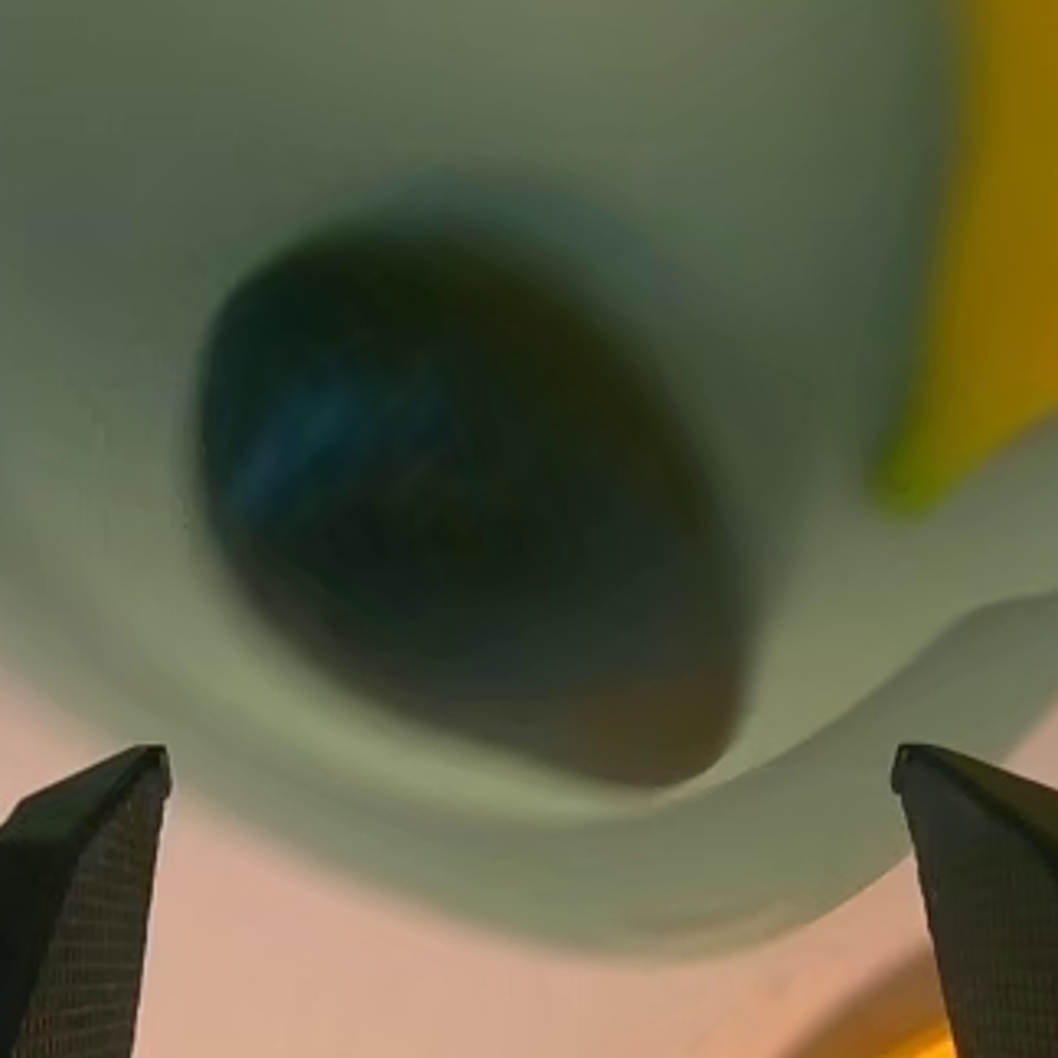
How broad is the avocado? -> 9 cm.
